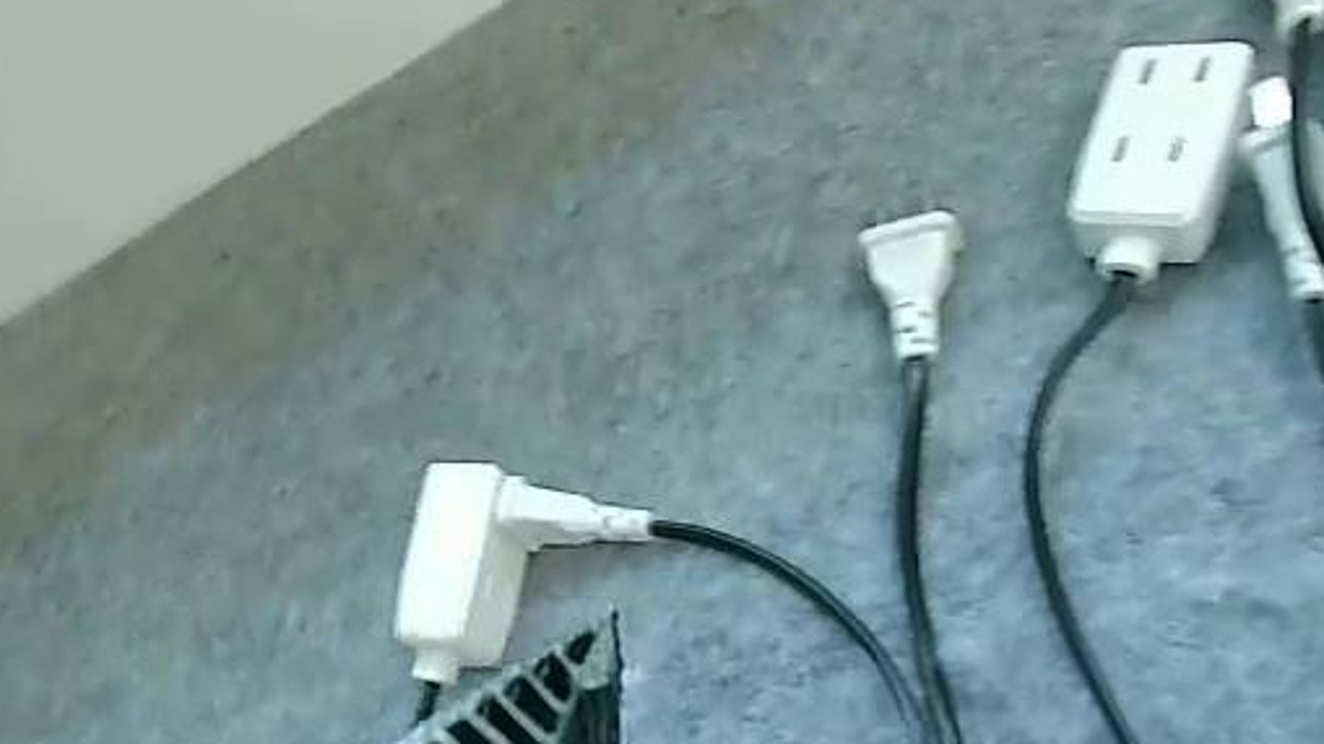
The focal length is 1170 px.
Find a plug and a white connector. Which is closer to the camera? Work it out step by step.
Plug: at (909, 256), depth ≈ 28.8 cm
White connector: at (1156, 159), depth ≈ 25.7 cm
Compare the depths: 25.7 < 28.8
Closer to the camera: white connector
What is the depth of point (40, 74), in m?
0.425
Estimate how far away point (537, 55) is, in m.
0.411
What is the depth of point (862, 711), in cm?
25.6
